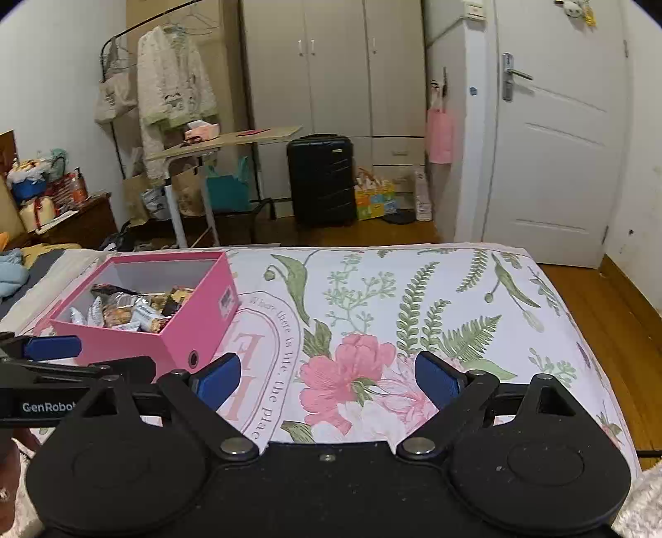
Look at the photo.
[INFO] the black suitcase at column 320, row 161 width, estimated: 35.9 centimetres
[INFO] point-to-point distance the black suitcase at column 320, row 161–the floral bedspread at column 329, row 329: 135.7 centimetres
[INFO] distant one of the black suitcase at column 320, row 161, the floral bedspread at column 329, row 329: The black suitcase
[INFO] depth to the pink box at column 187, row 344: 37.4 centimetres
